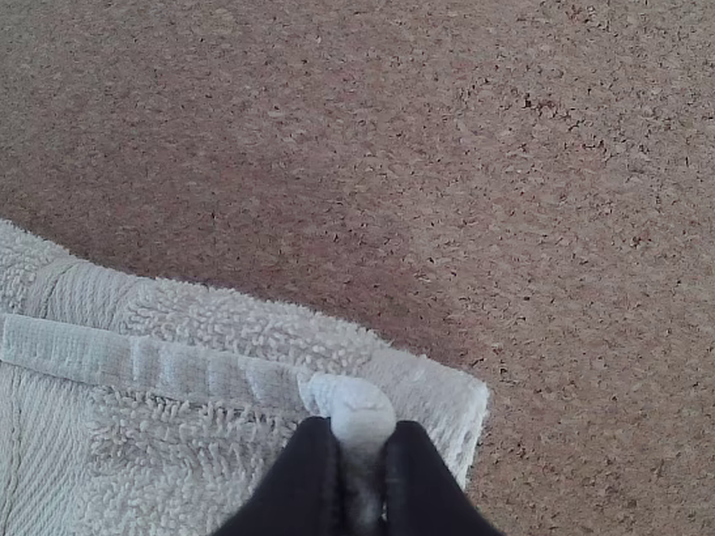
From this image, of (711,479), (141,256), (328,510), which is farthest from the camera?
(141,256)

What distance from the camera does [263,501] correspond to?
66mm

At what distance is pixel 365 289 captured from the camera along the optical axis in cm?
14.2

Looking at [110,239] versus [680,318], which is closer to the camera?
[680,318]

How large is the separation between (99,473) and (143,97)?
3.34 inches

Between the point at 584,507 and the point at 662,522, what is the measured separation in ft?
0.059

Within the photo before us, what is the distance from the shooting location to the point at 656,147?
0.135 m

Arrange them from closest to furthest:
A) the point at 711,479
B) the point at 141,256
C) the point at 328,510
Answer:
1. the point at 328,510
2. the point at 711,479
3. the point at 141,256

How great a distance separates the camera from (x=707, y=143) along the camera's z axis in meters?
0.133

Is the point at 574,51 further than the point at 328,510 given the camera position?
Yes

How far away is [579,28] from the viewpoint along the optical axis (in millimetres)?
140

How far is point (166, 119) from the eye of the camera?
152 mm

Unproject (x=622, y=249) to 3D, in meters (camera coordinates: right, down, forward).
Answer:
(0.052, -0.004, 0.135)

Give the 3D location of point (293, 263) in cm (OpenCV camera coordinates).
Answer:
(-1.3, -0.1, 14.5)

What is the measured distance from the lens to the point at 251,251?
0.147 meters

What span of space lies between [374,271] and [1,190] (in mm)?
96

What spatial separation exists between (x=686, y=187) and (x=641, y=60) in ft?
0.095

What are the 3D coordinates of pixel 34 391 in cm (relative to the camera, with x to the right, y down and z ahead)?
(-6.0, 2.3, 12.0)

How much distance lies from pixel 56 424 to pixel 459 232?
86mm

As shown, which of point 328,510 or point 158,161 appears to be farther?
point 158,161

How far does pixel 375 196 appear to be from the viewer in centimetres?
14.3

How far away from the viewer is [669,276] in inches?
5.22
